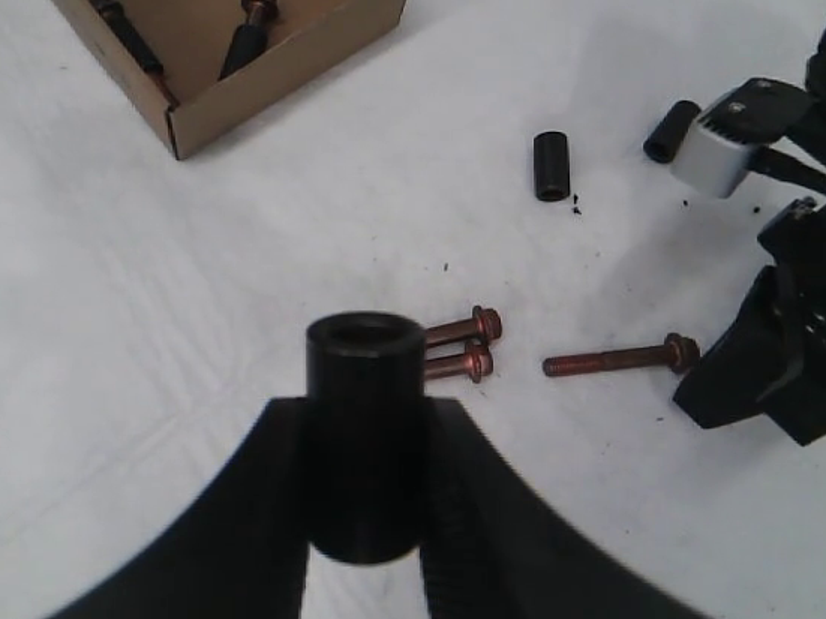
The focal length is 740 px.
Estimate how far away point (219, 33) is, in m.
0.39
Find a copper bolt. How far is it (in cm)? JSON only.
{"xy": [483, 328], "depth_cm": 34.3}
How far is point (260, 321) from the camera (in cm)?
34.1
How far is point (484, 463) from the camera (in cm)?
9.3
